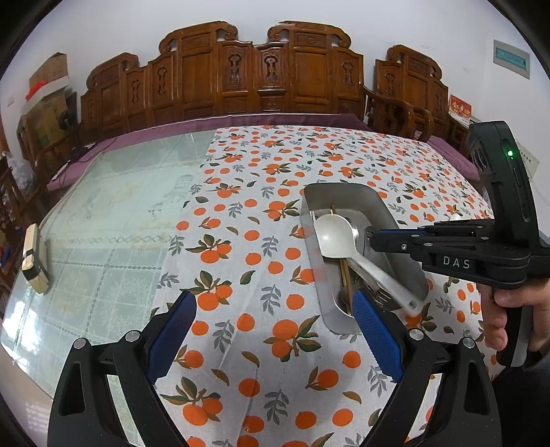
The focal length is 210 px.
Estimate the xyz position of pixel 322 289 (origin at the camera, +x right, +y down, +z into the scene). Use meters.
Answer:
(0.053, 0.060, 0.222)

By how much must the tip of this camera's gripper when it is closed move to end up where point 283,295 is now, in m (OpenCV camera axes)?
(0.010, 0.039, 0.114)

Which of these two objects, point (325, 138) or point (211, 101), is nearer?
point (325, 138)

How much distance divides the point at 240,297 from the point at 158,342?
0.578ft

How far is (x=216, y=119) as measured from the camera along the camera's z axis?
1.051 meters

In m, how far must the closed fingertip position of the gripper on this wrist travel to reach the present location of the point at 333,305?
0.084

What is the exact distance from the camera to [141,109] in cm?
103.9

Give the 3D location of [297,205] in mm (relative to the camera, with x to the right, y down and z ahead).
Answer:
(39, -48, 356)

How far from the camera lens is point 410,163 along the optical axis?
0.510 m

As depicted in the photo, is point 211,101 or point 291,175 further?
point 211,101

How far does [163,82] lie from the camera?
3.166 ft

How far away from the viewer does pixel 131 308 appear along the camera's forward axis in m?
0.225

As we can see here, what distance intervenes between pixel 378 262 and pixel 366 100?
127.3cm

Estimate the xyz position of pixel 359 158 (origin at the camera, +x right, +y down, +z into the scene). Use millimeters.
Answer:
(221, -196, 494)

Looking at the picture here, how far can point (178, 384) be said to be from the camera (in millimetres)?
165

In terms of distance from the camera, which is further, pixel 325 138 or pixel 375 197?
pixel 325 138

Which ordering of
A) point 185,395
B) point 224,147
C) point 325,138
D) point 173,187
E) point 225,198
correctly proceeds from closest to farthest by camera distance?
point 185,395 < point 225,198 < point 173,187 < point 224,147 < point 325,138

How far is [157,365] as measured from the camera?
0.063 m

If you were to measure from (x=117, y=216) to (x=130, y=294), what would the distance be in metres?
0.204

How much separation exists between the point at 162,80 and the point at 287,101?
0.842m

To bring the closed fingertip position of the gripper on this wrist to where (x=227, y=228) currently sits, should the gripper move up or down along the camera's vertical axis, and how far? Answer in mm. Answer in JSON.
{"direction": "up", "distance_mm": 43}

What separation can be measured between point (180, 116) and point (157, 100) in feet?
0.727

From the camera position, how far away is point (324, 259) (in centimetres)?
27.9

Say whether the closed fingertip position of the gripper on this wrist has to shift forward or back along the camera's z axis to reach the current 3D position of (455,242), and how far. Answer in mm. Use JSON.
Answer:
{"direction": "back", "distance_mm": 25}

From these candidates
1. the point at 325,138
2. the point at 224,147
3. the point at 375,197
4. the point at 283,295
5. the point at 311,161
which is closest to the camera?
the point at 283,295

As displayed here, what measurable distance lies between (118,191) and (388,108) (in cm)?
116.3

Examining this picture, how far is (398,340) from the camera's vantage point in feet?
0.221
